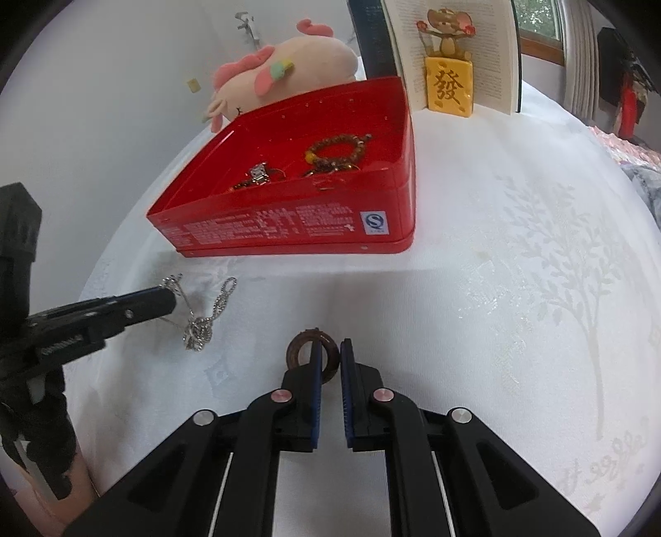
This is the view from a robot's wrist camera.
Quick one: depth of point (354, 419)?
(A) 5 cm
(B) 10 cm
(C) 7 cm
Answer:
C
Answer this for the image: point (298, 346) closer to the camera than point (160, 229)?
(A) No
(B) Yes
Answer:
B
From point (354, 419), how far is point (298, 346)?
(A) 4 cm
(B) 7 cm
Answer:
B
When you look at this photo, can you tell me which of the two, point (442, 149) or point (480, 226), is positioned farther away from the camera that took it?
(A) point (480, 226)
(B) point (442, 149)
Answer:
B
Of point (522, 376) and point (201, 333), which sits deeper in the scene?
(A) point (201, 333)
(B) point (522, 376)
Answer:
A
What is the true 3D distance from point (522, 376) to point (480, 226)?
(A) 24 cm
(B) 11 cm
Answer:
B
